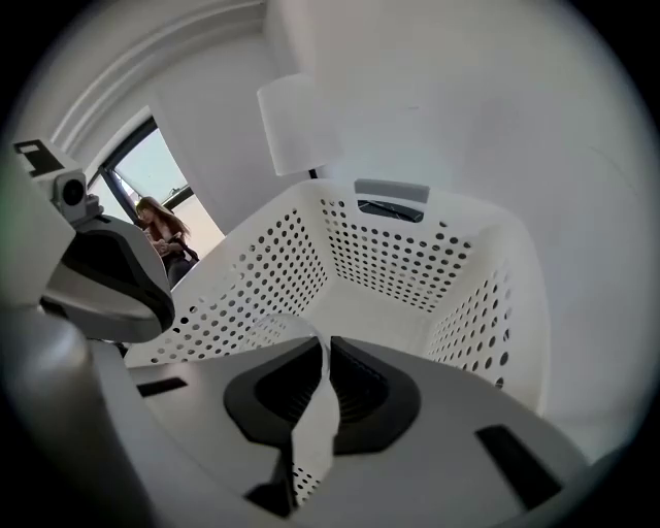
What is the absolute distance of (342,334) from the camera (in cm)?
26.2

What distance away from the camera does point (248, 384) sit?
0.046 metres

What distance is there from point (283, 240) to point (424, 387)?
206 millimetres

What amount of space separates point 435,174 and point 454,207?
33.4 cm

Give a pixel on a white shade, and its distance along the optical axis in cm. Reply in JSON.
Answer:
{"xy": [300, 125], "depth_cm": 21.7}

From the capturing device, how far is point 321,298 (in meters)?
0.312

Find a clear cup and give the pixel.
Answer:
[270,331]

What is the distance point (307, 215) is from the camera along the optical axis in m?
0.225

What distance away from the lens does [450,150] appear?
0.874 ft

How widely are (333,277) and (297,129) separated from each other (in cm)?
29.1

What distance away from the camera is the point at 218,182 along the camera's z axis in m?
1.175

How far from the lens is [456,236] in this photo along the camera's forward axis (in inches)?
5.18

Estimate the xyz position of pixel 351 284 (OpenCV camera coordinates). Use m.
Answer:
(0.041, 0.045, 0.316)

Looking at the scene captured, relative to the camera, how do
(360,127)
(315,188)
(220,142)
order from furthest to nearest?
(220,142), (360,127), (315,188)

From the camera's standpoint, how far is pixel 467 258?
0.136 metres

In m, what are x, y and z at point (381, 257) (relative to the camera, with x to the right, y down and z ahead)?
(0.072, -0.007, 0.217)

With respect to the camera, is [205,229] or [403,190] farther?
[205,229]

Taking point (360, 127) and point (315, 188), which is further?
point (360, 127)

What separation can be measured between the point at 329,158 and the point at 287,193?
0.143 metres
